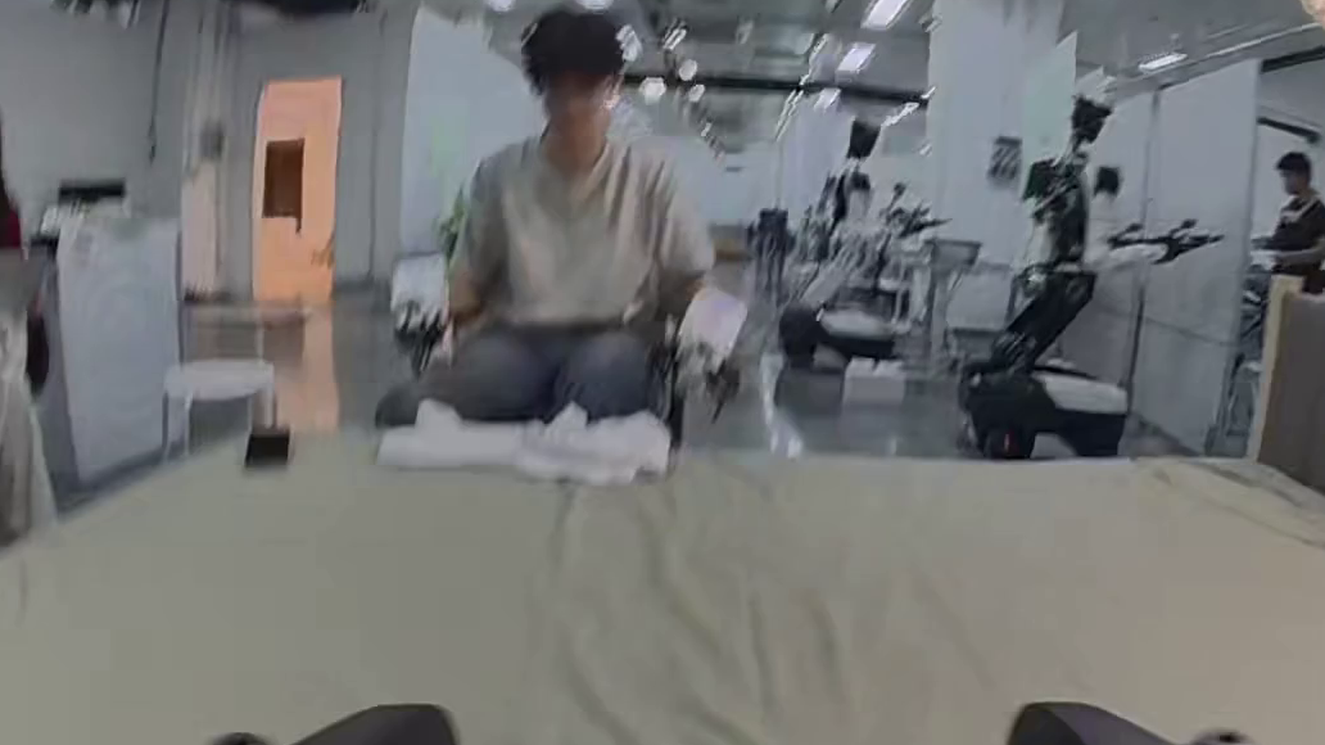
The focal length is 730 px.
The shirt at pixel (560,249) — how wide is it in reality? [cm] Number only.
31.7
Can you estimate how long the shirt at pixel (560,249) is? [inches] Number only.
21.3
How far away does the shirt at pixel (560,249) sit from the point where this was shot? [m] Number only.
1.502
